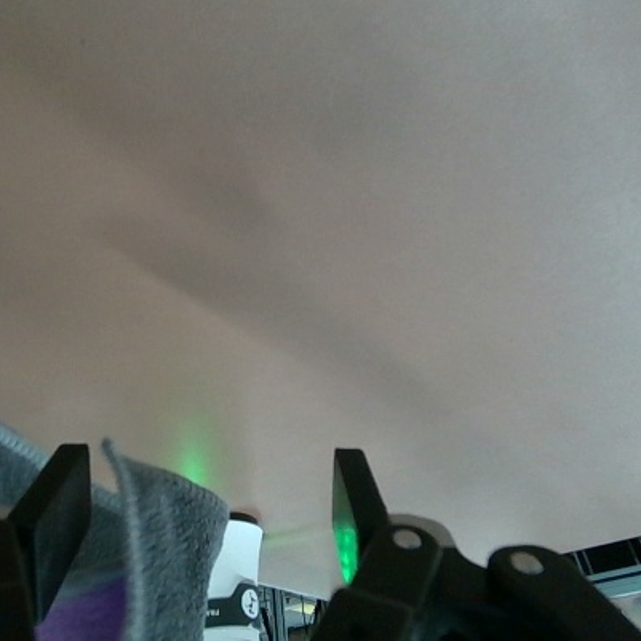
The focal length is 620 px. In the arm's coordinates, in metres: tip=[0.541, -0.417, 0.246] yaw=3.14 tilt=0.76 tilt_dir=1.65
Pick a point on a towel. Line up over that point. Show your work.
Towel: at (165, 529)
Spot straight below the gripper: (190, 31)
Gap right in the image ≈ -0.014 m
Gap up in the image ≈ -0.019 m
Image right, in the arm's axes = (cos(yaw), sin(yaw)) = (cos(3.14), sin(3.14)) = (-1.000, 0.002)
Image up, in the arm's axes = (-sin(yaw), cos(yaw)) = (-0.002, -1.000)
Move = gap right · image right + gap up · image up = -0.014 · (-1.000, 0.002) + (-0.019) · (-0.002, -1.000) = (0.014, 0.019) m
New position = tip + move = (0.541, -0.417) + (0.014, 0.019) = (0.555, -0.398) m
Distance to move = √(0.014² + 0.019²) = 0.024 m
Lined up before the move (within 0.02 m)? 0.024 ≥ 0.02, so no
